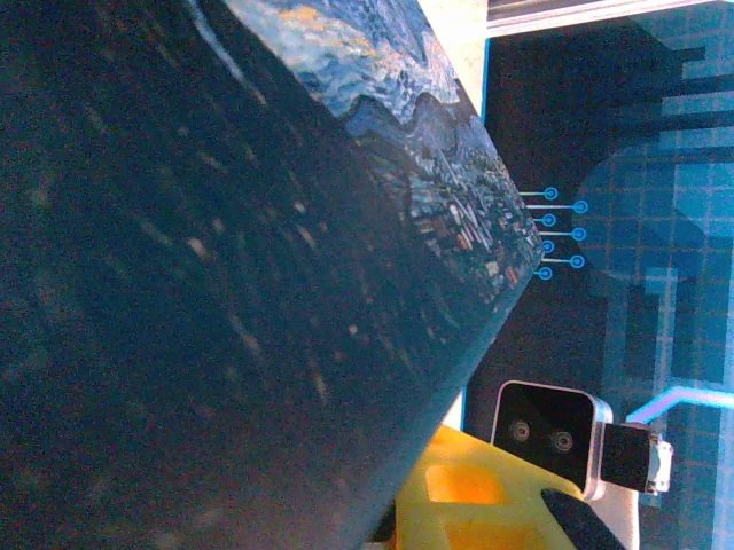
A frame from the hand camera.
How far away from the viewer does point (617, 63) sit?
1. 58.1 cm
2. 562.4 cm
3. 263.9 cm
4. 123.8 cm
1. 58.1 cm
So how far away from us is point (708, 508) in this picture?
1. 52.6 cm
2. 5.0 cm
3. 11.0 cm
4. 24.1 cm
1. 52.6 cm
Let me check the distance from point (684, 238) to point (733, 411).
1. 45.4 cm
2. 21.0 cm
2. 21.0 cm
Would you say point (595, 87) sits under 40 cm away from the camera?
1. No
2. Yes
1. No
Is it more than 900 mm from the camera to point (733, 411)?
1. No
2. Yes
1. No
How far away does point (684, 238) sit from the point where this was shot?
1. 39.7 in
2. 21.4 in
2. 21.4 in
